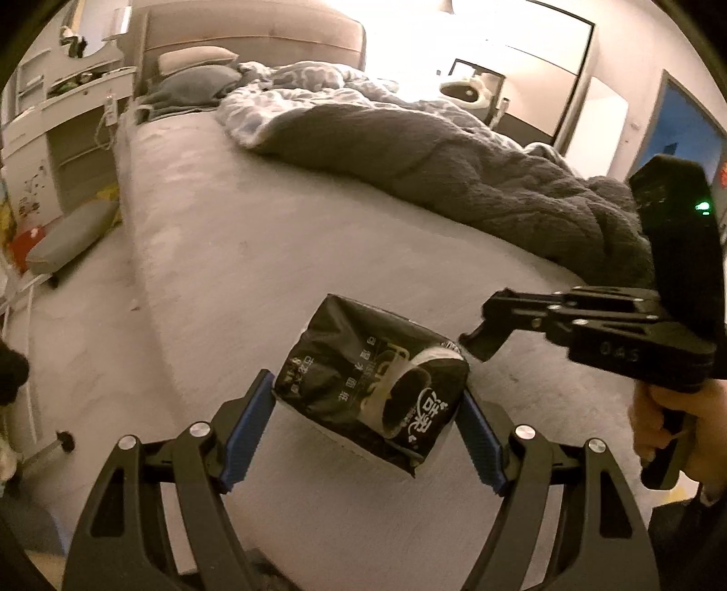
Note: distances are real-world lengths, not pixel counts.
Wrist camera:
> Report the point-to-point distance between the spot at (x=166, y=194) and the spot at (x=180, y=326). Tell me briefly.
roughly 21.8 cm
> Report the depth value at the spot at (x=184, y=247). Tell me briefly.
The camera is 21.8 cm from the spot at (x=184, y=247).
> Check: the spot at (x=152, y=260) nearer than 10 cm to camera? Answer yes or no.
No
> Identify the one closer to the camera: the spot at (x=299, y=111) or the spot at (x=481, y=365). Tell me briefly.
That would be the spot at (x=481, y=365).
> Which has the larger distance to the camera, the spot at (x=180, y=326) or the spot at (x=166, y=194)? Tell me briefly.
Farther: the spot at (x=166, y=194)
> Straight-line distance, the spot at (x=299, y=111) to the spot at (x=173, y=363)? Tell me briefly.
roughly 31.8 cm
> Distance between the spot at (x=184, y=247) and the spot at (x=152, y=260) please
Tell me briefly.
Looks like 3.8 cm.
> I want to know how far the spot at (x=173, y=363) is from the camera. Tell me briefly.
Somewhere near 15.2 cm.
